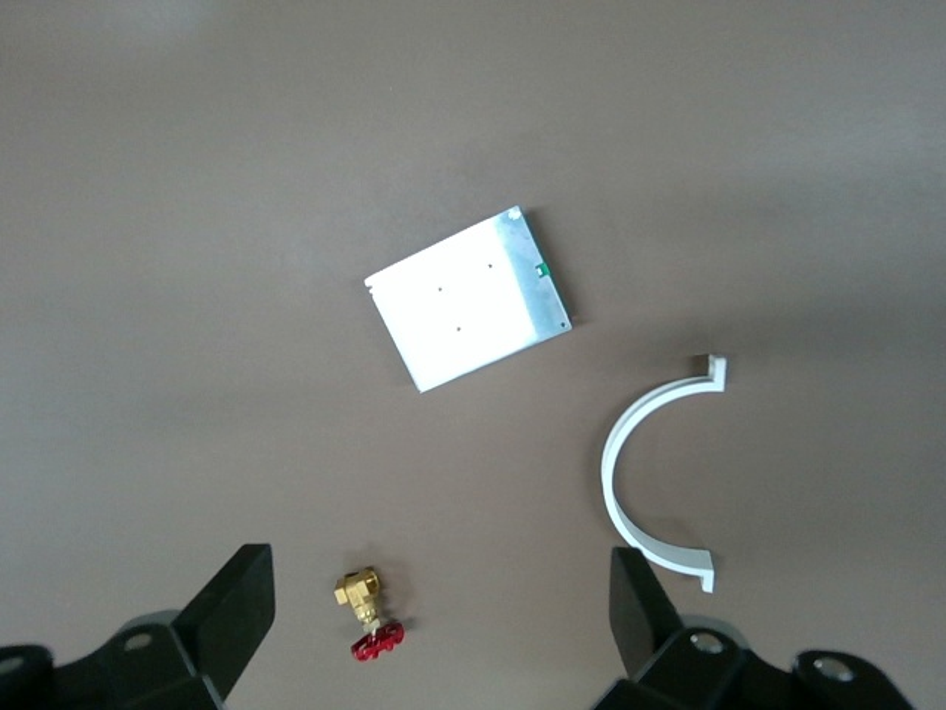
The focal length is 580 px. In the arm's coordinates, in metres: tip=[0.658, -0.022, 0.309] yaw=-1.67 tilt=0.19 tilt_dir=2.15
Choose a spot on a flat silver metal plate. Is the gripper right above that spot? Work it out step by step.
Flat silver metal plate: at (469, 296)
Spot straight below the gripper: (522, 357)
Error right in the image ≈ -0.036 m
Error up in the image ≈ 0.054 m
Image right, in the arm's axes = (cos(yaw), sin(yaw)) = (cos(-1.67), sin(-1.67)) = (-0.099, -0.995)
Image up, in the arm's axes = (-sin(yaw), cos(yaw)) = (0.995, -0.099)
Move = error right * image right + error up * image up = -0.036 * (-0.099, -0.995) + 0.054 * (0.995, -0.099) = (0.057, 0.030) m
Target = tip + move = (0.658, -0.022) + (0.057, 0.030) = (0.715, 0.008) m
Distance to move = sqrt(0.057^2 + 0.030^2) = 0.064 m
Lined up (within 0.02 m)? 0.064 >= 0.02, so no
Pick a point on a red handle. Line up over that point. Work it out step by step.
Red handle: at (388, 638)
Spot straight below the gripper: (522, 357)
Error right in the image ≈ -0.124 m
Error up in the image ≈ -0.264 m
Image right, in the arm's axes = (cos(yaw), sin(yaw)) = (cos(-1.67), sin(-1.67)) = (-0.099, -0.995)
Image up, in the arm's axes = (-sin(yaw), cos(yaw)) = (0.995, -0.099)
Move = error right * image right + error up * image up = -0.124 * (-0.099, -0.995) + (-0.264) * (0.995, -0.099) = (-0.250, 0.150) m
Target = tip + move = (0.658, -0.022) + (-0.250, 0.150) = (0.408, 0.128) m
Distance to move = sqrt((-0.250)^2 + 0.150^2) = 0.292 m
Lined up to begin with (within 0.02 m)? 0.292 >= 0.02, so no
